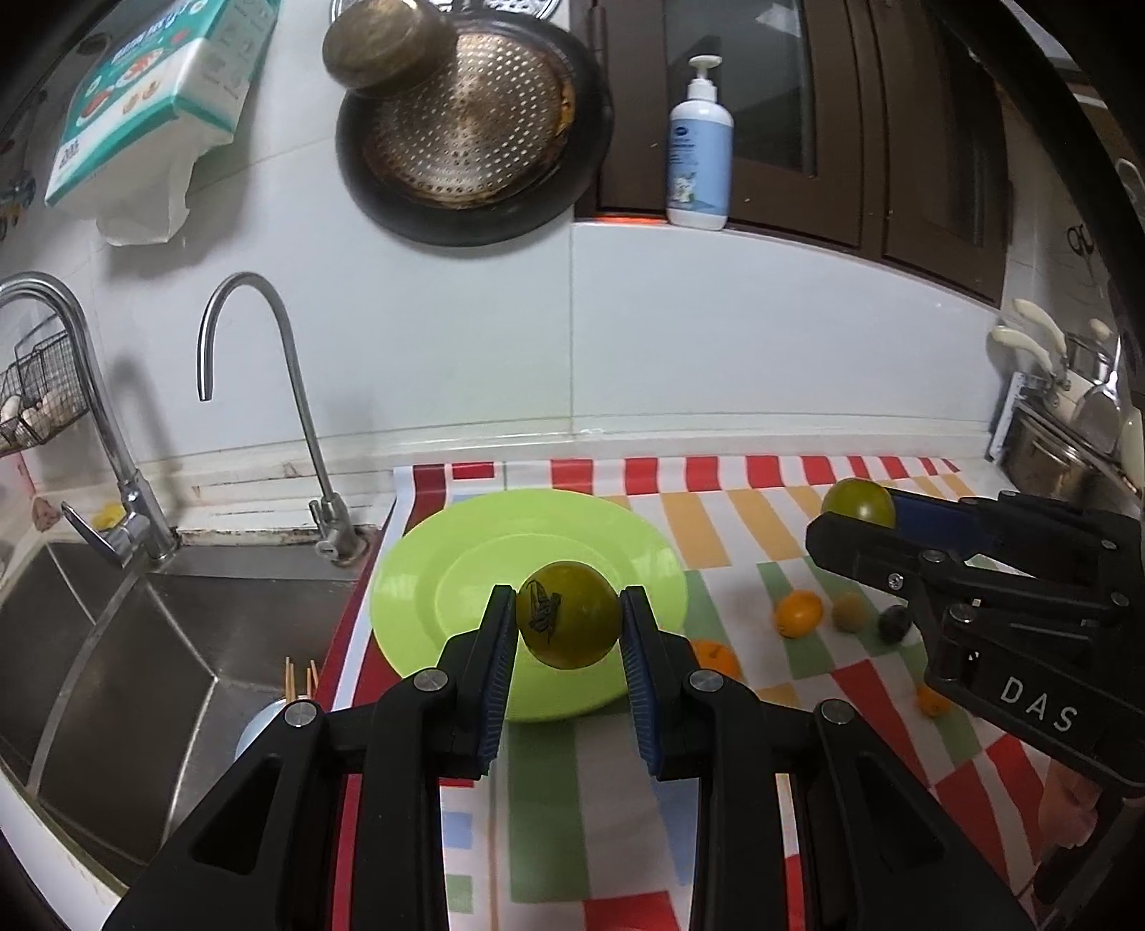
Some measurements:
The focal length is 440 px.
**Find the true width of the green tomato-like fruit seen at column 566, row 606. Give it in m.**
Just about 0.027 metres.

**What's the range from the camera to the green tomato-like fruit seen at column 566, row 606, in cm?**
It's roughly 10.8 centimetres from the lens.

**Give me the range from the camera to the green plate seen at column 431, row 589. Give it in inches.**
I'd estimate 11.9 inches.

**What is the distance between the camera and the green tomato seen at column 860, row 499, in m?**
Roughly 0.133 metres.

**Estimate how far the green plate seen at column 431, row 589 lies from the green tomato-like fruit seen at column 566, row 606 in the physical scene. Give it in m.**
~0.224 metres

